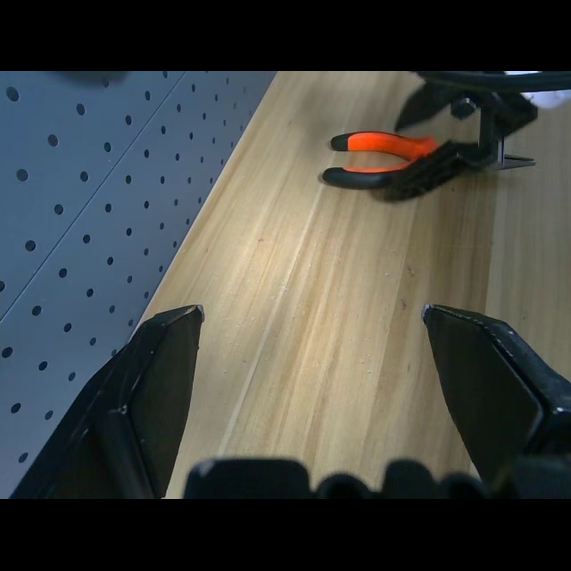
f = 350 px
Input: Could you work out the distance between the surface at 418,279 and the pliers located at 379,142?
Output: around 13.8 cm
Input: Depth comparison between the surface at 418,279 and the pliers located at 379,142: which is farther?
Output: the pliers located at 379,142
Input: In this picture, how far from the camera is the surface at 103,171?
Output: around 20.6 cm
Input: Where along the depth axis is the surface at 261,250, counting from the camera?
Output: around 27.7 cm
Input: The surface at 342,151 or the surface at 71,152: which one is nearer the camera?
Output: the surface at 71,152
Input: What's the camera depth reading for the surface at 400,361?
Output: around 22.1 cm
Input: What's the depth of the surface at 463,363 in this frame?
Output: around 8.5 cm
